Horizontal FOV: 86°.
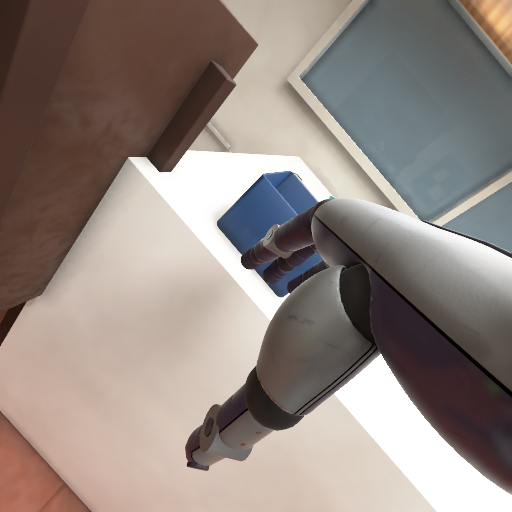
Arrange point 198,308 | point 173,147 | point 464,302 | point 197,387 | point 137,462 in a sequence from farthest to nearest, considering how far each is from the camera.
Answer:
point 137,462 > point 197,387 > point 198,308 > point 173,147 > point 464,302

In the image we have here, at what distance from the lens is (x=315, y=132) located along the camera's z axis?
1540mm

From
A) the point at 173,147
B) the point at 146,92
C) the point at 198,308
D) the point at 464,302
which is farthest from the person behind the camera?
the point at 198,308

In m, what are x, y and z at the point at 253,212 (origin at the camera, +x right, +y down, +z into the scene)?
(-0.004, -0.063, 0.399)

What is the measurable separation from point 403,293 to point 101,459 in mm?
886

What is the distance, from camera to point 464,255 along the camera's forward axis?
0.203ft

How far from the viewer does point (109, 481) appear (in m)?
0.696

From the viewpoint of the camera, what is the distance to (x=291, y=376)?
86mm

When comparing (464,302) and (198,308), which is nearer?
(464,302)

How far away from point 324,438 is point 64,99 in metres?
0.525

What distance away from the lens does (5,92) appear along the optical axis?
174 millimetres

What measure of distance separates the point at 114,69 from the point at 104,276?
323 mm

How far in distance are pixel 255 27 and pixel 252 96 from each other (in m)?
0.327

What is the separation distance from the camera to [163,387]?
50.6cm

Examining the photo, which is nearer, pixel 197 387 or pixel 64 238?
pixel 64 238

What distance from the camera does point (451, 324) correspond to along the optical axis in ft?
0.172

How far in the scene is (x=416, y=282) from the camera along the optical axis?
0.062 metres

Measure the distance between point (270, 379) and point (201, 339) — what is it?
368mm

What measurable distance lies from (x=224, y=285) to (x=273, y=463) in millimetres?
334

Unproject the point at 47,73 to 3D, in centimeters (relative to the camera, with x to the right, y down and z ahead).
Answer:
(-13.9, -12.1, 18.2)

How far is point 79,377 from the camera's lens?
0.591m

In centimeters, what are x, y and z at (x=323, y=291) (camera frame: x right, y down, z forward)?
(2.0, 1.1, 8.2)
